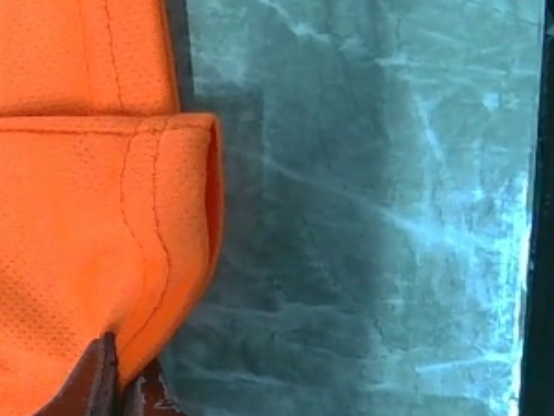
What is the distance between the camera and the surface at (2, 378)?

approx. 145 millimeters

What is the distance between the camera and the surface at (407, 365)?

approx. 141 millimeters

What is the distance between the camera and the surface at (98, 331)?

approx. 141 millimeters

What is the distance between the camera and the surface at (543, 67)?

approx. 130 millimeters

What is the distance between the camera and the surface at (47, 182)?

approx. 139 millimeters

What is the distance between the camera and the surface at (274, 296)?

approx. 143 millimeters

